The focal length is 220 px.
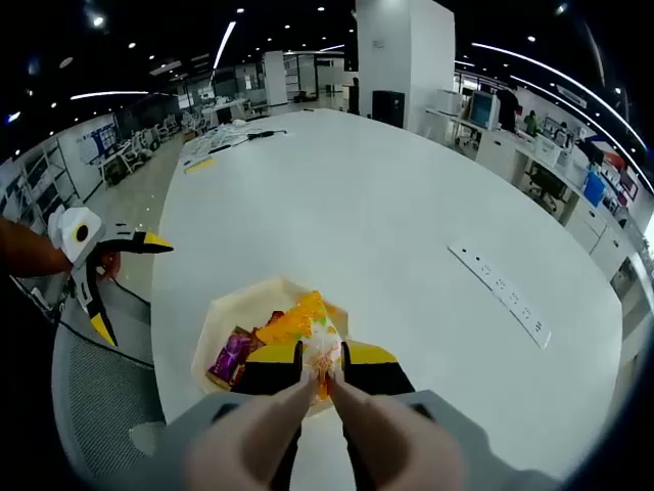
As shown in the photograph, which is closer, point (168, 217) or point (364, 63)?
point (168, 217)

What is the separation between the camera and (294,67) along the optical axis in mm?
4780

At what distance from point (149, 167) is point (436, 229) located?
18.263ft

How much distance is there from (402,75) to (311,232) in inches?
107.10

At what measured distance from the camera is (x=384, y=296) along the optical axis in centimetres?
31.5

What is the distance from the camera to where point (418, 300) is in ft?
0.998

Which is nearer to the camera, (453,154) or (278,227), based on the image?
(278,227)

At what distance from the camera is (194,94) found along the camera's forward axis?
14.160 ft

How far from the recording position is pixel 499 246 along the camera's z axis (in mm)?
373

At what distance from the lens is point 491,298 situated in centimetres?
28.9

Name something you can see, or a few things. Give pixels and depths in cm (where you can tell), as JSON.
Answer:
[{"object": "tray", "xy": [220, 316], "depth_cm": 27.6}, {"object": "bench", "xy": [409, 205], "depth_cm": 48.3}, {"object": "power strip", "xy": [501, 295], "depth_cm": 28.7}, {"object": "orange-and-white snack", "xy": [322, 353]}]

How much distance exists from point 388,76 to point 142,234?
10.014ft

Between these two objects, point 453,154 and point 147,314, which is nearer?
point 147,314

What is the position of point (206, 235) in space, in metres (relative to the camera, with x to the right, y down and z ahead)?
(-0.263, -0.026, 0.432)

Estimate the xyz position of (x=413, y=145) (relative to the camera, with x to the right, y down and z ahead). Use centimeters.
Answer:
(38.7, -44.2, 80.9)

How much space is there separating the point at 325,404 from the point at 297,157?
0.729 meters

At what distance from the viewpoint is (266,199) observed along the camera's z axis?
51.8 cm

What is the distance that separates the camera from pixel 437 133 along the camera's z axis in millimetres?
2497
